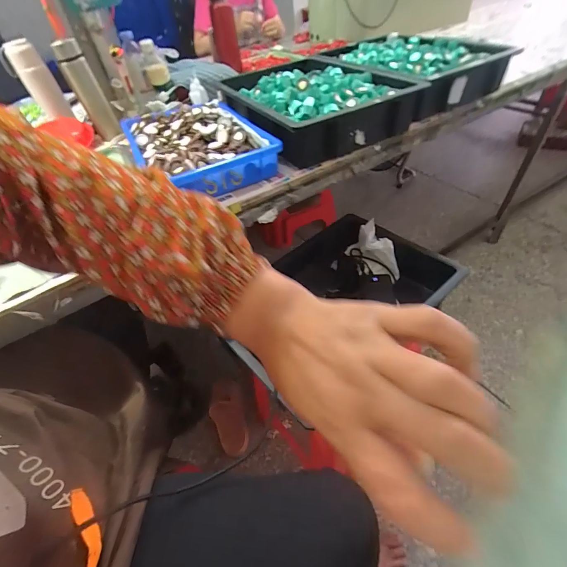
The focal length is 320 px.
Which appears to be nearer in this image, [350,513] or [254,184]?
[350,513]

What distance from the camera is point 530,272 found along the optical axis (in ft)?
4.69

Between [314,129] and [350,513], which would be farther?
[314,129]

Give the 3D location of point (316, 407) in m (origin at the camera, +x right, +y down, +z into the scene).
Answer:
(0.017, 0.065, 0.168)

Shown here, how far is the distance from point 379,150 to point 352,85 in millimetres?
157

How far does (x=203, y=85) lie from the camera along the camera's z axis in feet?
3.19

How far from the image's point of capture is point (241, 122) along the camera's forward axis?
68.9cm

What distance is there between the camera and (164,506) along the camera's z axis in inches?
15.06

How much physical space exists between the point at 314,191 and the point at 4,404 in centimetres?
60.5

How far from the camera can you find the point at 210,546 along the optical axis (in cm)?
37.6

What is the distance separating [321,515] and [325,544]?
1.14 inches

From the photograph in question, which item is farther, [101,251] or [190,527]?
[190,527]

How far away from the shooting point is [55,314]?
0.50m

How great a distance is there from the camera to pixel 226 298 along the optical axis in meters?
0.21

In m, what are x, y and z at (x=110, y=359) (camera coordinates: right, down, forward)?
(-0.296, 0.130, 0.544)

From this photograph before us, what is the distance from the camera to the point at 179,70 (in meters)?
1.00

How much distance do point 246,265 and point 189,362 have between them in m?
1.11

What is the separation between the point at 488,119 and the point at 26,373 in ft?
9.46

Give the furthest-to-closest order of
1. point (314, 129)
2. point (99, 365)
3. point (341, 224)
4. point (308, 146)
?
point (341, 224) > point (308, 146) > point (314, 129) > point (99, 365)

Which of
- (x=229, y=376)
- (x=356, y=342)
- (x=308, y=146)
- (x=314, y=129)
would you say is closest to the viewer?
(x=356, y=342)

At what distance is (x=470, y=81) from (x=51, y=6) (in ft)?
3.21

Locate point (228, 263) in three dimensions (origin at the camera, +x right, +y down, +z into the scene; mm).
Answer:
(-38, -14, 218)

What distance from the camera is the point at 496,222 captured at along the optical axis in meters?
1.52
